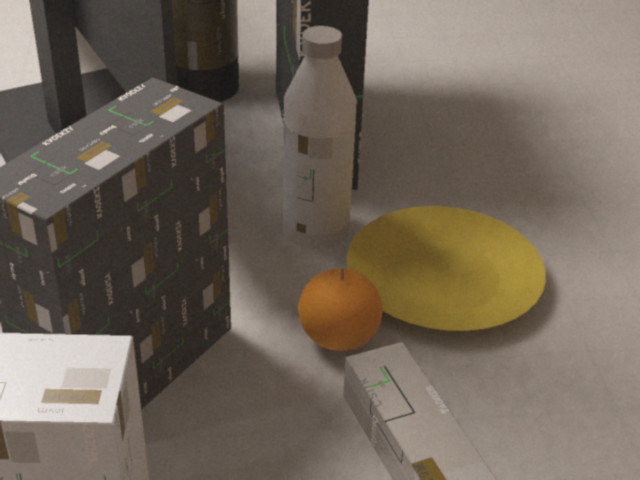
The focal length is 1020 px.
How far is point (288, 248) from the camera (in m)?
0.875
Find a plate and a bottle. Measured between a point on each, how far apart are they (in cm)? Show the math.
Plate: at (448, 267), depth ≈ 85.4 cm
Bottle: at (318, 145), depth ≈ 81.2 cm
Gap in the image plane ≈ 14.6 cm
Depth gap = 85.4 − 81.2 = 4.2 cm
Total distance = √(gap in the image plane² + depth gap²) = √(14.6² + 4.2²) = 15.2 cm
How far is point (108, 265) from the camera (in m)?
0.628
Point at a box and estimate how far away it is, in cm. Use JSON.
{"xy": [123, 231], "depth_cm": 62.8}
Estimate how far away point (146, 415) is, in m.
0.719
